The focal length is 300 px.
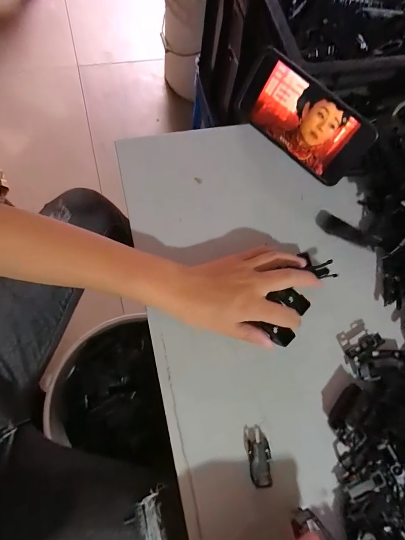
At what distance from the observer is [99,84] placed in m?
1.20

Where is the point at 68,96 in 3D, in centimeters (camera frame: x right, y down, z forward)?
(-52.2, -67.5, 118.2)

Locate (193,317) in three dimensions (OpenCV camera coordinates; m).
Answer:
(-0.009, 0.048, 0.301)

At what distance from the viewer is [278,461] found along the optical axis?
0.961 feet

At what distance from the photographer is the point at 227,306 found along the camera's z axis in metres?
0.29

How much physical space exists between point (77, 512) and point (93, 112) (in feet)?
3.87

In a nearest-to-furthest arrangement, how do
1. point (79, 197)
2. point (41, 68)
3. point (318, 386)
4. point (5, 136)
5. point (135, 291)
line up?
point (135, 291) < point (318, 386) < point (79, 197) < point (5, 136) < point (41, 68)

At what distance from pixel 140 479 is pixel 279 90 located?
52.3 cm

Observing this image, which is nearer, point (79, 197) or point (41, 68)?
point (79, 197)

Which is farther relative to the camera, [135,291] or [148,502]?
[148,502]

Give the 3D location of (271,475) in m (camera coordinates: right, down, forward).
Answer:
(0.065, 0.196, 0.289)

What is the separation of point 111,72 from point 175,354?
4.102ft

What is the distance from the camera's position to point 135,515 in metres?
0.37

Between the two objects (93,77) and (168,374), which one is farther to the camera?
(93,77)

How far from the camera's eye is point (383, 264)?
368mm

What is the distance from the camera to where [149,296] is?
29.1 cm

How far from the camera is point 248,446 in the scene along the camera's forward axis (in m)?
0.30

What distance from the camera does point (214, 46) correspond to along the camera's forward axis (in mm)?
607

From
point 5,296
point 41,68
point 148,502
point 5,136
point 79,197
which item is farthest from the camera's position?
point 41,68

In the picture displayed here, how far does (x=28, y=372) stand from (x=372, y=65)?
24.48 inches

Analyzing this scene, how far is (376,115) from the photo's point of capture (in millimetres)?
399

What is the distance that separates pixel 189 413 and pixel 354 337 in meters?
0.20

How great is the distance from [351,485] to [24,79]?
65.17 inches
